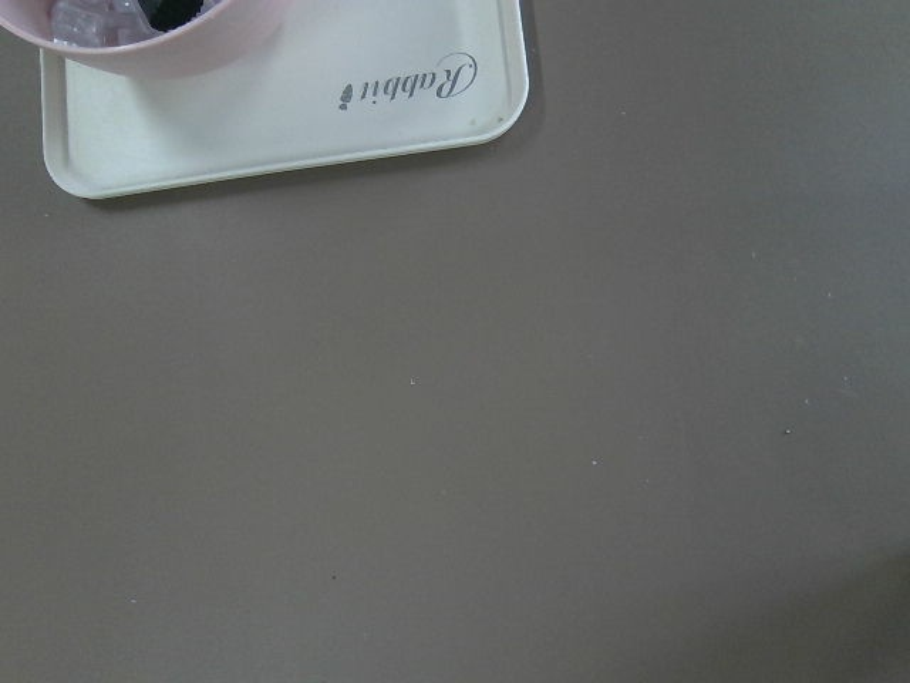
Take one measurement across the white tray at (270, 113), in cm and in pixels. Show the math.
Real size: about 30.7 cm
Edge pixels: (44, 122), (523, 53)
Size in the image = sqrt((523 - 44)^2 + (122 - 53)^2) = 484 px
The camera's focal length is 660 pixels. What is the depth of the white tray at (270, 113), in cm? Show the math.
Distance from the camera = focal length * real size / size in the image = 660 * 30.7 / 484 = 41.9 cm
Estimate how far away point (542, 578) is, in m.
0.373
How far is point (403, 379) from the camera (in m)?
0.391
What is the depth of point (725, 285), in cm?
37.8
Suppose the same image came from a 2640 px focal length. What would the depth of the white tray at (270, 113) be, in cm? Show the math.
Distance from the camera = focal length * real size / size in the image = 2640 * 30.7 / 484 = 167.5 cm
